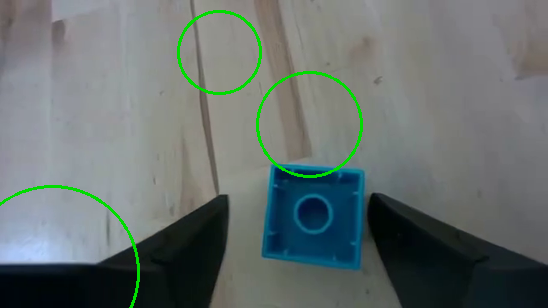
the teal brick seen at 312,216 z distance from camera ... 95 mm.
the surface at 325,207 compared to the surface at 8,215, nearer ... The surface at 325,207.
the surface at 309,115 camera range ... 117 mm.
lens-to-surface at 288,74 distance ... 122 mm.
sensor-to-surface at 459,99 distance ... 108 mm.
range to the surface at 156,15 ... 141 mm.
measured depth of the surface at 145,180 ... 124 mm.
